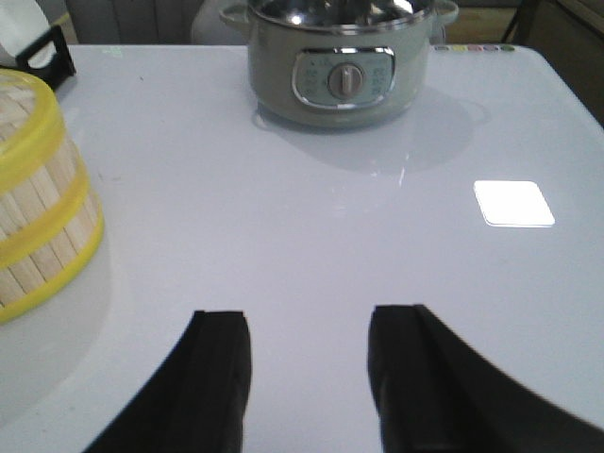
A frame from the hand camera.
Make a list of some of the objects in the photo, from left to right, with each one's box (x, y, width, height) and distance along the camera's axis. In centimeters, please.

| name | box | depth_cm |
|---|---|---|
| yellow bamboo steamer basket | [0, 70, 103, 254] | 39.1 |
| black plastic stand | [8, 25, 68, 65] | 72.0 |
| black plastic stand | [86, 311, 165, 142] | 8.0 |
| gray electric cooking pot | [220, 0, 238, 127] | 52.6 |
| black plastic stand | [368, 306, 236, 147] | 8.4 |

